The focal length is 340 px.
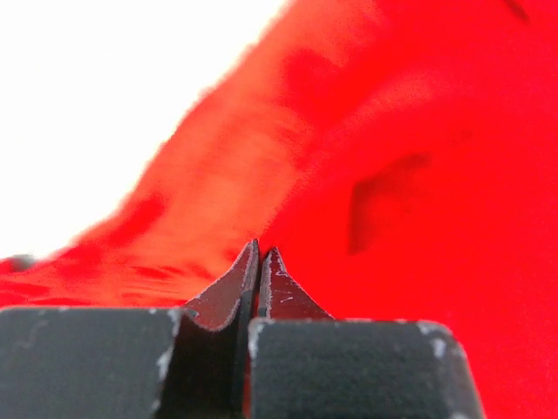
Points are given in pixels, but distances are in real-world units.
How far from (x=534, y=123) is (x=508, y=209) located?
57mm

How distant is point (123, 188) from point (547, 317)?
324 mm

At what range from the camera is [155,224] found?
0.862 ft

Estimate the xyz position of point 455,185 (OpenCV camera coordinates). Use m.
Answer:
(0.118, -0.017, 0.225)

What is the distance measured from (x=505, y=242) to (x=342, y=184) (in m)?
0.122

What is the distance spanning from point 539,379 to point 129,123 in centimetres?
34.6

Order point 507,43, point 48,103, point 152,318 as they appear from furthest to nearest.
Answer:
1. point 48,103
2. point 507,43
3. point 152,318

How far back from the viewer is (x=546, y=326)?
0.239 meters

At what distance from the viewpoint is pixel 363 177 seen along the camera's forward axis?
0.224 m

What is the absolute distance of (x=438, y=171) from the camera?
8.77 inches

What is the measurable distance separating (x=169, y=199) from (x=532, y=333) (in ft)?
0.918

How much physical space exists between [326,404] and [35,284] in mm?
329

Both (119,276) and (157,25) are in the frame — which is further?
(119,276)

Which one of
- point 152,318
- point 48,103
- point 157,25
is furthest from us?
point 48,103

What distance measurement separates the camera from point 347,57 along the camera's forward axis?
215 millimetres

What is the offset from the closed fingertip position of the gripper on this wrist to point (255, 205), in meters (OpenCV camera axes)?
(-0.010, -0.022, 0.094)

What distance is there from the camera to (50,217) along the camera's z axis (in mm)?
277

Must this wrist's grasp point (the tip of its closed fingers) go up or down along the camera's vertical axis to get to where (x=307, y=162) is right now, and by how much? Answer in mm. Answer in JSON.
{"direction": "up", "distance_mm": 51}

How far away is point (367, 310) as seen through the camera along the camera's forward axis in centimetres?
25.3

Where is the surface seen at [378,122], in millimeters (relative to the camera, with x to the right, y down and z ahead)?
(63, -56, 213)

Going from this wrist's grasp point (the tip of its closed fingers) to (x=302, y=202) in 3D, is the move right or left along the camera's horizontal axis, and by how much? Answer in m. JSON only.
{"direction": "right", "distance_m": 0.023}

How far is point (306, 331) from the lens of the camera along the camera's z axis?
1.28 inches

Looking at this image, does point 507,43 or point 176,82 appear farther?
point 176,82

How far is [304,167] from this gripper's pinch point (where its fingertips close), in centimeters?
9.9

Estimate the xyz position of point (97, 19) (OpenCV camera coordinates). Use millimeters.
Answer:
(-128, -136, 239)

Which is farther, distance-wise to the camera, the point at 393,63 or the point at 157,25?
the point at 157,25

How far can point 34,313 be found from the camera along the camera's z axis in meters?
0.034
